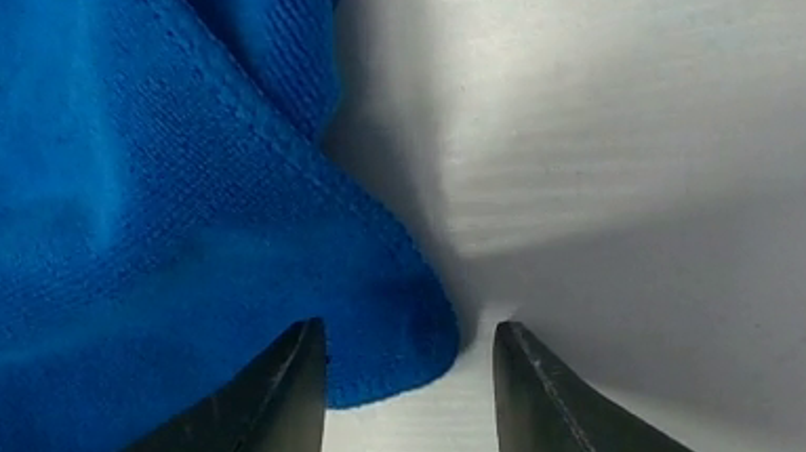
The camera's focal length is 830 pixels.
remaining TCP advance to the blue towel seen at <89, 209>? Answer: 11 millimeters along the approach axis.
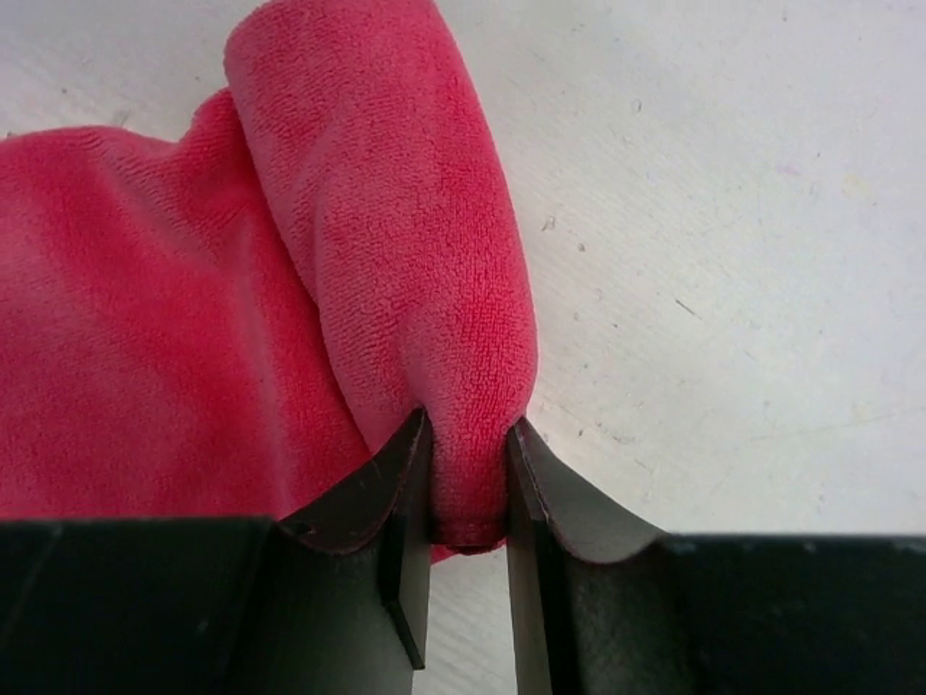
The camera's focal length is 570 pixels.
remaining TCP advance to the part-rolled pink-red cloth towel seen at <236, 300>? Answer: 38 millimeters along the approach axis.
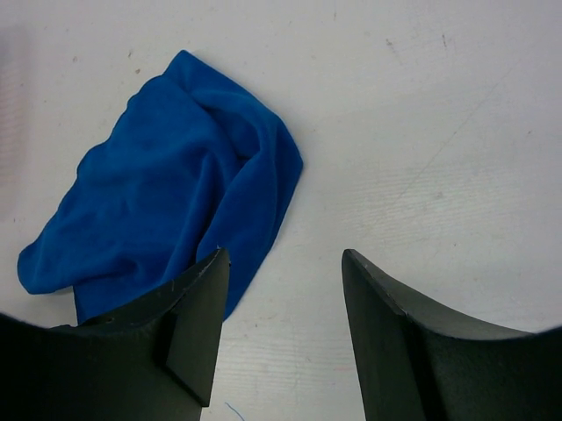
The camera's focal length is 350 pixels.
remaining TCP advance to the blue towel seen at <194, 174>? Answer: 144 millimeters along the approach axis.
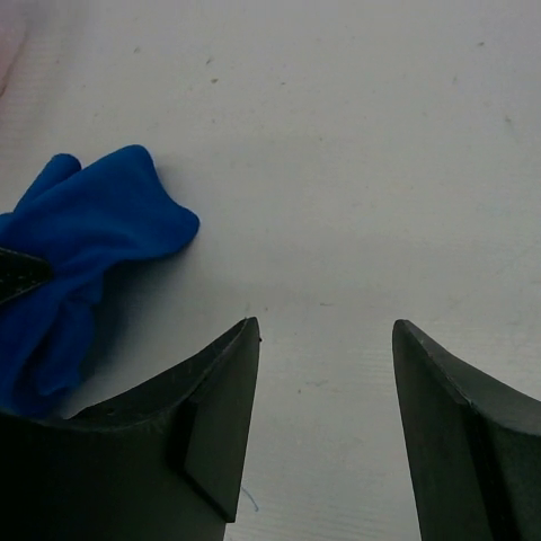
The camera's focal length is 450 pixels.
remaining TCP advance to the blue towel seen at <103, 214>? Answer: 161 millimeters along the approach axis.
